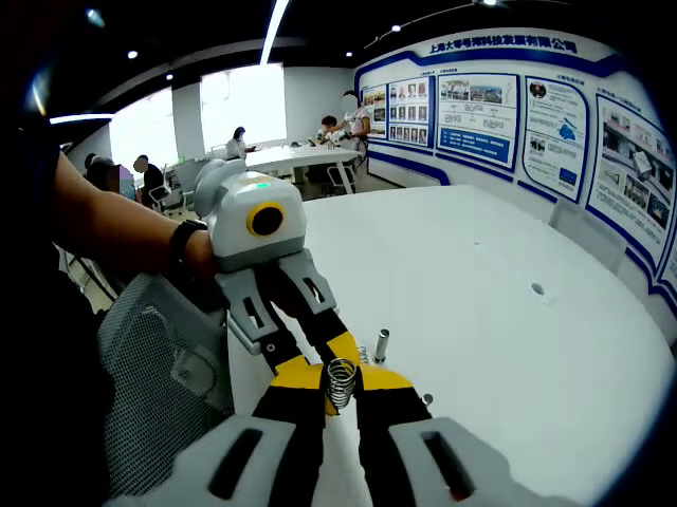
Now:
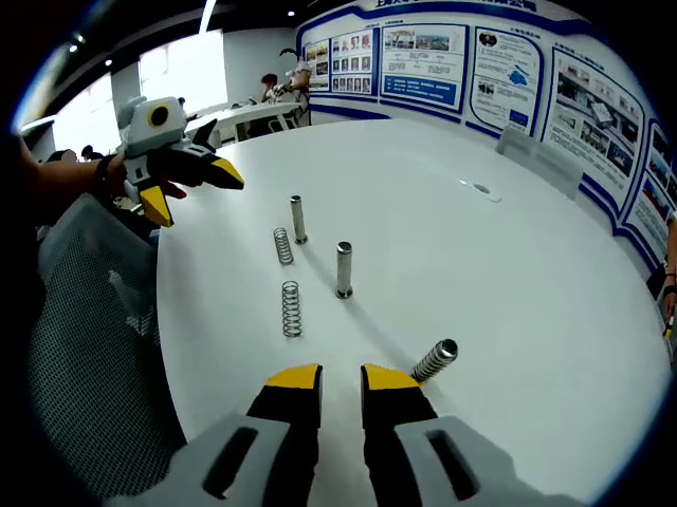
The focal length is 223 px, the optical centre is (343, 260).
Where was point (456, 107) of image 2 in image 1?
[509, 164]
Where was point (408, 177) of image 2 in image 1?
[474, 280]
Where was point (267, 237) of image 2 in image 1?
hidden
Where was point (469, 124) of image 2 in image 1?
[521, 183]
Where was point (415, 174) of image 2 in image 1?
[480, 275]
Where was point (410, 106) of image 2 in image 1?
[465, 161]
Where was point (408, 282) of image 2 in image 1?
[464, 407]
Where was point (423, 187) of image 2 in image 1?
[487, 294]
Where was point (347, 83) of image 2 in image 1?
[404, 133]
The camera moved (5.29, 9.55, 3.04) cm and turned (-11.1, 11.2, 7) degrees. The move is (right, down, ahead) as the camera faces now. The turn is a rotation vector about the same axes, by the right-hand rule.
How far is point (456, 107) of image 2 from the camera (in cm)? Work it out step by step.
Match in image 1: (509, 164)
Lens distortion: too large to triangulate
Depth by eye: about 166.0 cm
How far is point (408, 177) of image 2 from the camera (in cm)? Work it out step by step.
Match in image 1: (474, 280)
Lens distortion: too large to triangulate
Depth by eye: about 40.5 cm
